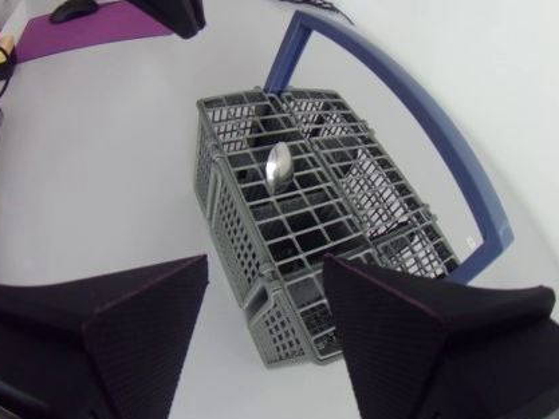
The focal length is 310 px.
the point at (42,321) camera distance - 3.9 centimetres.
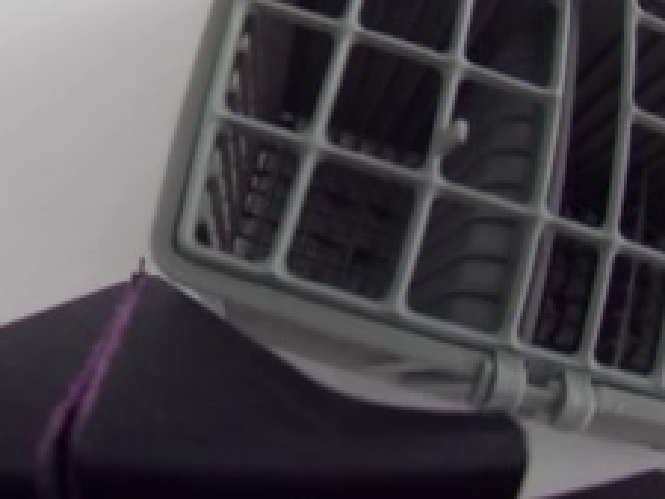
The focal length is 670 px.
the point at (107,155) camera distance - 20.9 centimetres.
